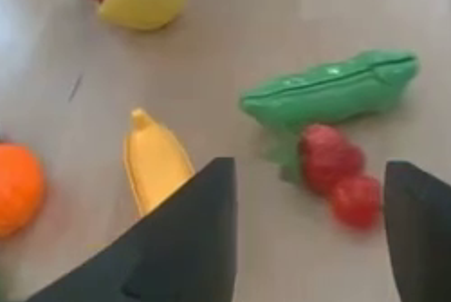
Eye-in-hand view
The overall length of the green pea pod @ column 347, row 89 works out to 9.2 centimetres.
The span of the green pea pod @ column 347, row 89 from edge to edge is 3.2 centimetres.
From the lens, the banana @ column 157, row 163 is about 29.2 centimetres away.
